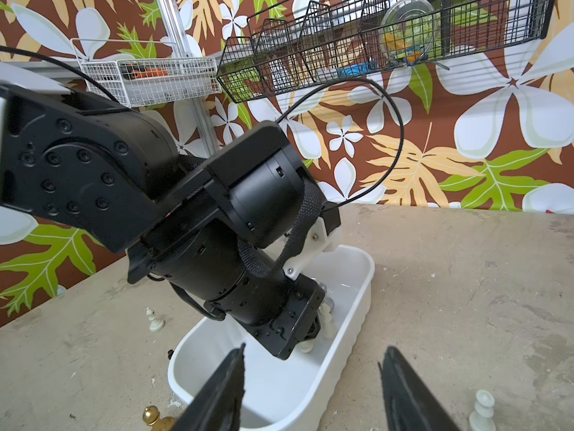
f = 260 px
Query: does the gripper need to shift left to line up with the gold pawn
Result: yes
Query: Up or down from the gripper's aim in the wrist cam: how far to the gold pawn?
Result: 20.4 centimeters down
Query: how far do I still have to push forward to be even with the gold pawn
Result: 8.1 centimeters
